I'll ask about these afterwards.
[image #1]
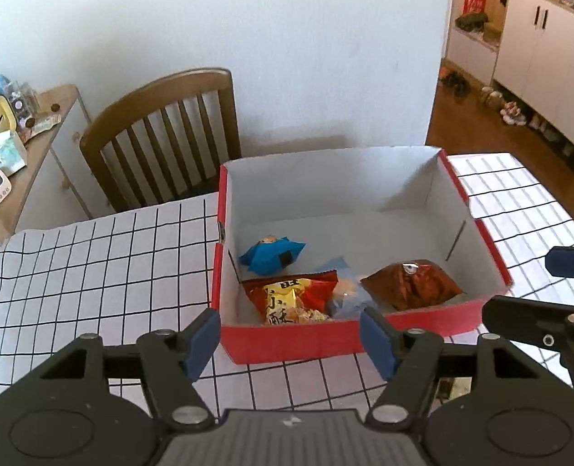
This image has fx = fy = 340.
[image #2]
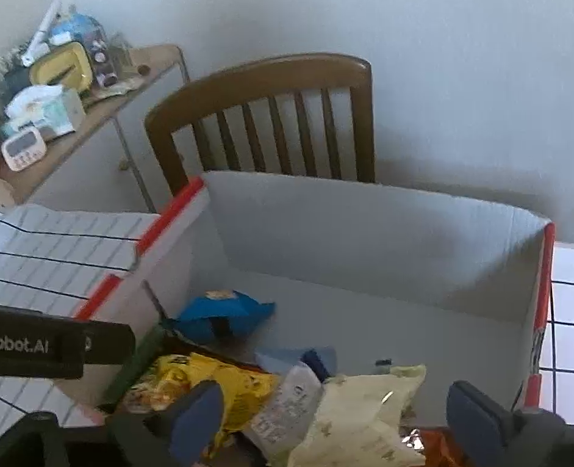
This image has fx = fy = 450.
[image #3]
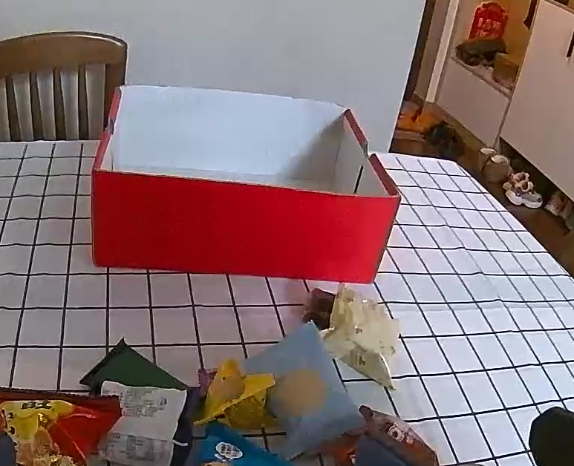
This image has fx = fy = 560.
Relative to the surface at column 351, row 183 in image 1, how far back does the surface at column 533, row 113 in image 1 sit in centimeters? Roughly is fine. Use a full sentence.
Compared with the surface at column 351, row 183 in image 1, the surface at column 533, row 113 in image 1 is farther from the lens by 144 centimetres.
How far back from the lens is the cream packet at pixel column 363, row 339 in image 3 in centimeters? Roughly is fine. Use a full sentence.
The camera sees the cream packet at pixel column 363, row 339 in image 3 at a depth of 44 centimetres.
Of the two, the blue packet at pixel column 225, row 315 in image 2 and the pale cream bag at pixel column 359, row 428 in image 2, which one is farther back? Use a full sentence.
Between the blue packet at pixel column 225, row 315 in image 2 and the pale cream bag at pixel column 359, row 428 in image 2, the greater distance from the camera belongs to the blue packet.
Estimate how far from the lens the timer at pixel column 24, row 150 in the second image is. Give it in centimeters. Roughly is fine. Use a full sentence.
The camera sees the timer at pixel column 24, row 150 in the second image at a depth of 71 centimetres.
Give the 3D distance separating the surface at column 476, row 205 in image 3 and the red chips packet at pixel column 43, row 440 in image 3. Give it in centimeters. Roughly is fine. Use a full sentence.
Measured in 3D, the distance from the surface at column 476, row 205 in image 3 to the red chips packet at pixel column 43, row 440 in image 3 is 66 centimetres.
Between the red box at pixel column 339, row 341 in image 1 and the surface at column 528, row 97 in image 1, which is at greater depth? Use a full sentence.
Of the pair the red box at pixel column 339, row 341 in image 1 and the surface at column 528, row 97 in image 1, the one farther out is the surface at column 528, row 97 in image 1.
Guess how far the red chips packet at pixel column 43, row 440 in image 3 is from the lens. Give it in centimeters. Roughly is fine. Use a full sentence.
Along the camera's viewing axis, the red chips packet at pixel column 43, row 440 in image 3 is 29 centimetres out.
